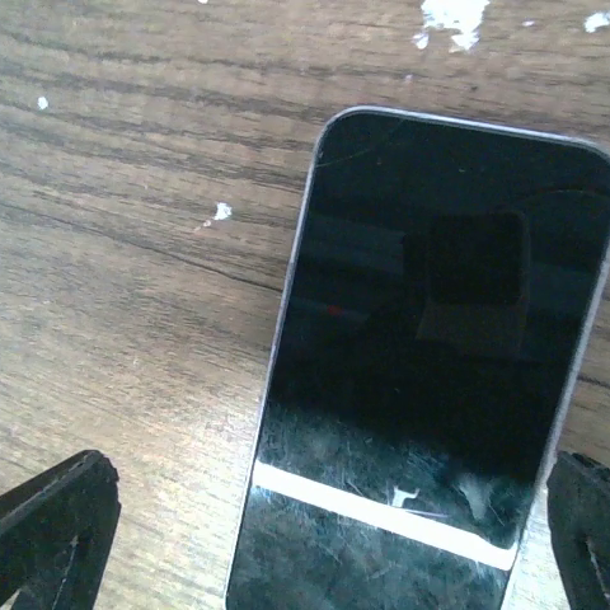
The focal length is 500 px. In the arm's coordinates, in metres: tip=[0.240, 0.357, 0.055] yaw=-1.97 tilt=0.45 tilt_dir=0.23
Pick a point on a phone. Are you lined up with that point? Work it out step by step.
Phone: pixel (455, 240)
Going straight down, the gripper lands at: (365, 433)
Error right in the picture ≈ 0.021 m
Error up in the picture ≈ 0.048 m
Picture right, in the arm's axes = (cos(yaw), sin(yaw)) = (cos(-1.97), sin(-1.97)) = (-0.389, -0.921)
Picture up, in the arm's axes = (-sin(yaw), cos(yaw)) = (0.921, -0.389)
Move = error right × picture right + error up × picture up = 0.021 × (-0.389, -0.921) + 0.048 × (0.921, -0.389) = (0.036, -0.038) m
Target = tip + move = (0.240, 0.357) + (0.036, -0.038) = (0.276, 0.319) m
Length of the move = √(0.036² + (-0.038)²) = 0.052 m
Lined up (within 0.02 m)? 0.052 ≥ 0.02, so no
